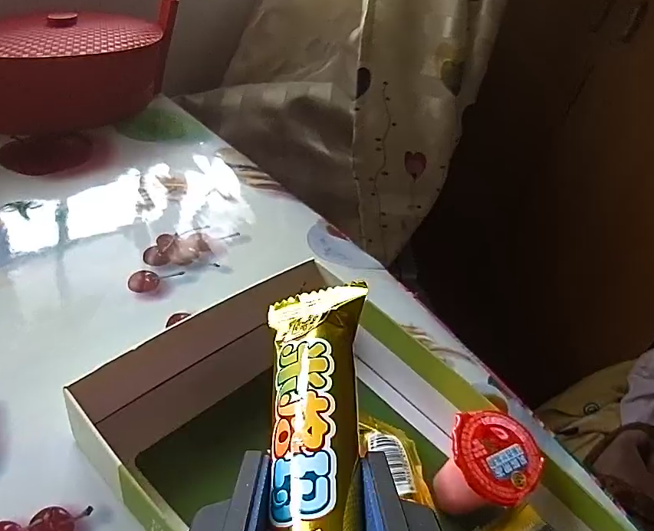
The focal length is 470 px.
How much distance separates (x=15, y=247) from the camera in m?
0.24

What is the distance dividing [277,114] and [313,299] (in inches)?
20.91

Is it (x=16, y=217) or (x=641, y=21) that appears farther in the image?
(x=641, y=21)

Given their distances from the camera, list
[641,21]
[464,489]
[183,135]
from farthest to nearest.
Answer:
[641,21] → [183,135] → [464,489]

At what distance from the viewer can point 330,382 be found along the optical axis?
0.400 feet

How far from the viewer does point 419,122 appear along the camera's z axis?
25.96 inches

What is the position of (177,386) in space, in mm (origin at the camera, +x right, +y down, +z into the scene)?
(-69, 54, 203)

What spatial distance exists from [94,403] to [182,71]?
2.031 ft

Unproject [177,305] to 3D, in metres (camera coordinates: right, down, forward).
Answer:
(-0.080, 0.020, 0.245)

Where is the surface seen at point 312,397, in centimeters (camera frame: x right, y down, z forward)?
(-0.4, 3.4, 11.8)

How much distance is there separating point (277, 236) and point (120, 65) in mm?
221

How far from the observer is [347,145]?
2.116 feet

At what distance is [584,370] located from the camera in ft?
2.89

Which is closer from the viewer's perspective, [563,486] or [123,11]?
[563,486]

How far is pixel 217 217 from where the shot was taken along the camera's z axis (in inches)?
12.52

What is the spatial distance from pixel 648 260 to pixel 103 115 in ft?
2.94

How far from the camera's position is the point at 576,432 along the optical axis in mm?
738

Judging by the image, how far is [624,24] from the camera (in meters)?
0.65

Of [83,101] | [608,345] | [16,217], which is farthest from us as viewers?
[608,345]

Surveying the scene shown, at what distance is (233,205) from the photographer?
334 mm

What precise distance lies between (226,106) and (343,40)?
0.21m

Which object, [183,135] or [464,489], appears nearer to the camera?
[464,489]

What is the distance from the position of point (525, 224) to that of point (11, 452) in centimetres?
92.2
